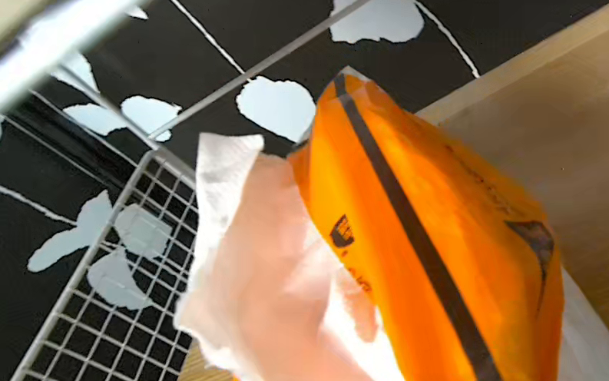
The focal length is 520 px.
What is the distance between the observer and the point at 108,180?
2.642ft

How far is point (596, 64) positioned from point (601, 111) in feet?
0.102

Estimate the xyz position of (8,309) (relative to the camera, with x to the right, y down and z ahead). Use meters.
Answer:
(-0.312, 0.119, 0.731)

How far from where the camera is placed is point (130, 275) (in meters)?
0.817

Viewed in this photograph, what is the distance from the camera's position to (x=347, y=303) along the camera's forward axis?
11.5 cm

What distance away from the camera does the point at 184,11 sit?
53.0cm

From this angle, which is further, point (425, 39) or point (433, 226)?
point (425, 39)

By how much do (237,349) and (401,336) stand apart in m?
0.040

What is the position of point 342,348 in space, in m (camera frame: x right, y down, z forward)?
(0.009, 0.030, 0.113)

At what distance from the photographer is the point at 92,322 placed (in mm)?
780

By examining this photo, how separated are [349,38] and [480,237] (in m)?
0.409

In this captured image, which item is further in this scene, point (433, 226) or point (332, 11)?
point (332, 11)

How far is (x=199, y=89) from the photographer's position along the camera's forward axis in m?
0.623

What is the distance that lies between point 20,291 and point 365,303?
2.329 ft

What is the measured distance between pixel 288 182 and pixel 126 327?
28.08 inches

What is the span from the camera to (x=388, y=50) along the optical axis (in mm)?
469

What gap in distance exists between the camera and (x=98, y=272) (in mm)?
795

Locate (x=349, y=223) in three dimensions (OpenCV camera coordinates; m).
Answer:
(0.010, 0.006, 0.111)

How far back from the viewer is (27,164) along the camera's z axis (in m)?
0.759

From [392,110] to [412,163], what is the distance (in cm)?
2.1
